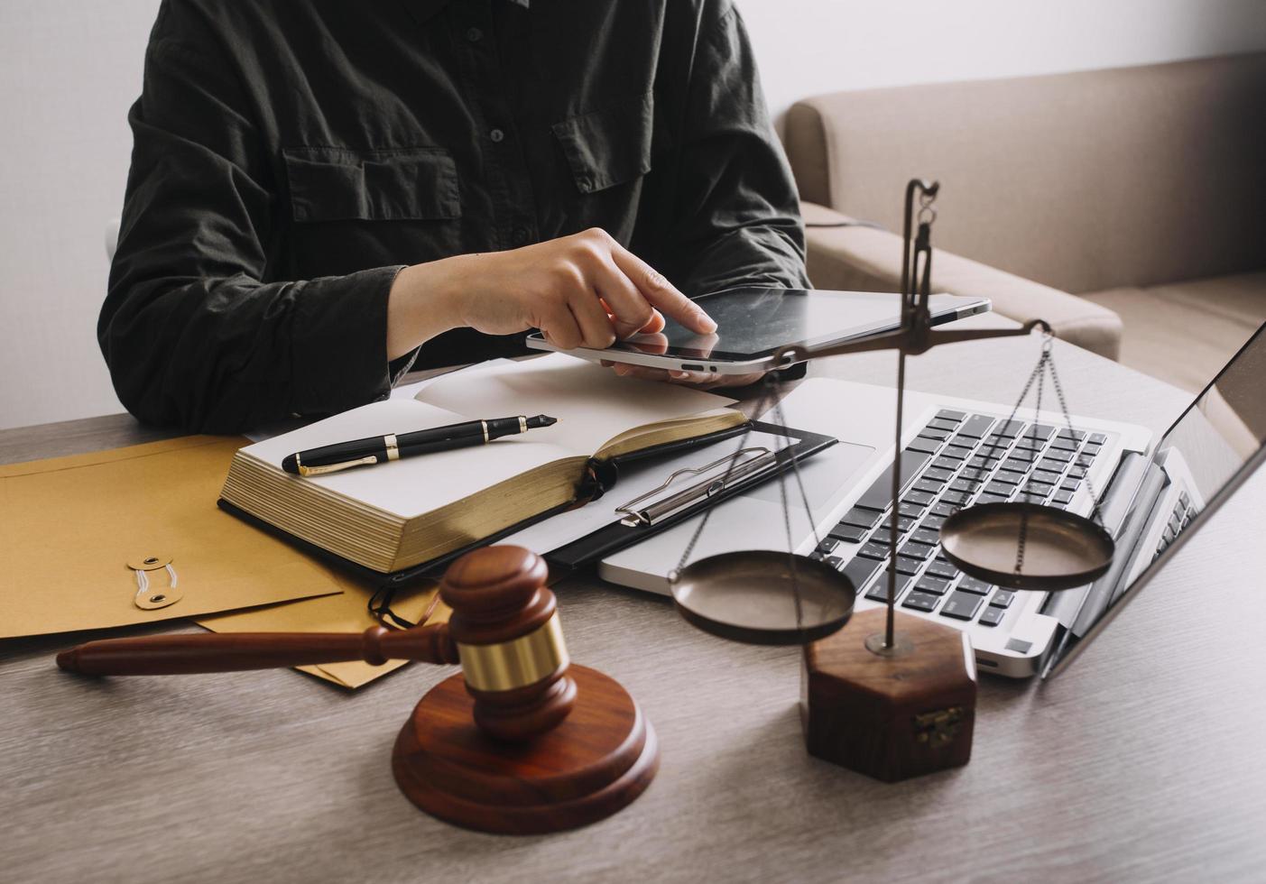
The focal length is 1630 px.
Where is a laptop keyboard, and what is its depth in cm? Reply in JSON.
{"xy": [948, 490], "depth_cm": 78.1}
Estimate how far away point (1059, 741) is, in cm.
62.1
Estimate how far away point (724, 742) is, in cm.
62.8
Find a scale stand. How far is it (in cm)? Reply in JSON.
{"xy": [892, 654], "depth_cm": 61.2}
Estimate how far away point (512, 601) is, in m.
0.586
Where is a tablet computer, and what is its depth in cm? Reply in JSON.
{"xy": [766, 327], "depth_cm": 90.0}
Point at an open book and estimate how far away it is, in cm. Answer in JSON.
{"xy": [471, 474], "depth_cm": 76.4}
